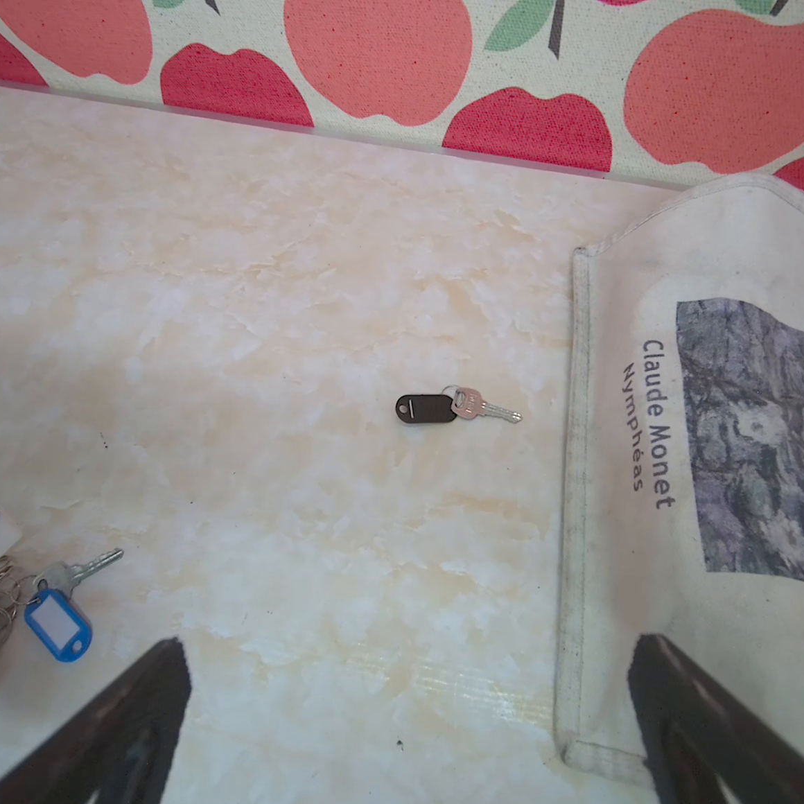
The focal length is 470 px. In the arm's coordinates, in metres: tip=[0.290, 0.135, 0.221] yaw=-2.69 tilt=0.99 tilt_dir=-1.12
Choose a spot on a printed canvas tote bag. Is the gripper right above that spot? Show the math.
Printed canvas tote bag: at (746, 430)
Where the gripper would land: (405, 675)
Offset right in the image ≈ 0.189 m
Offset up in the image ≈ 0.108 m
Image right, in the arm's axes = (cos(yaw), sin(yaw)) = (cos(-2.69), sin(-2.69)) = (-0.900, -0.436)
Image up, in the arm's axes = (-sin(yaw), cos(yaw)) = (0.436, -0.900)
Move = offset right · image right + offset up · image up = 0.189 · (-0.900, -0.436) + 0.108 · (0.436, -0.900) = (-0.123, -0.180) m
Target = tip + move = (0.290, 0.135) + (-0.123, -0.180) = (0.167, -0.045) m
Length of the move = √((-0.123)² + (-0.180)²) = 0.218 m
Lined up (within 0.02 m)? 0.218 ≥ 0.02, so no
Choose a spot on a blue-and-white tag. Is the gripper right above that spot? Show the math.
Blue-and-white tag: at (57, 626)
Where the gripper would land: (405, 675)
Offset right in the image ≈ -0.213 m
Offset up in the image ≈ 0.026 m
Image right, in the arm's axes = (cos(yaw), sin(yaw)) = (cos(-2.69), sin(-2.69)) = (-0.900, -0.436)
Image up, in the arm's axes = (-sin(yaw), cos(yaw)) = (0.436, -0.900)
Move = offset right · image right + offset up · image up = -0.213 · (-0.900, -0.436) + 0.026 · (0.436, -0.900) = (0.203, 0.069) m
Target = tip + move = (0.290, 0.135) + (0.203, 0.069) = (0.493, 0.204) m
Length of the move = √(0.203² + 0.069²) = 0.214 m
Lined up (within 0.02 m)? 0.214 ≥ 0.02, so no
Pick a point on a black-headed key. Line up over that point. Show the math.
Black-headed key: at (429, 409)
Where the gripper would land: (405, 675)
Offset right in the image ≈ 0.019 m
Offset up in the image ≈ 0.162 m
Image right, in the arm's axes = (cos(yaw), sin(yaw)) = (cos(-2.69), sin(-2.69)) = (-0.900, -0.436)
Image up, in the arm's axes = (-sin(yaw), cos(yaw)) = (0.436, -0.900)
Move = offset right · image right + offset up · image up = 0.019 · (-0.900, -0.436) + 0.162 · (0.436, -0.900) = (0.054, -0.154) m
Target = tip + move = (0.290, 0.135) + (0.054, -0.154) = (0.344, -0.019) m
Length of the move = √(0.054² + (-0.154)²) = 0.163 m
Lined up before moving (within 0.02 m)? 0.163 ≥ 0.02, so no
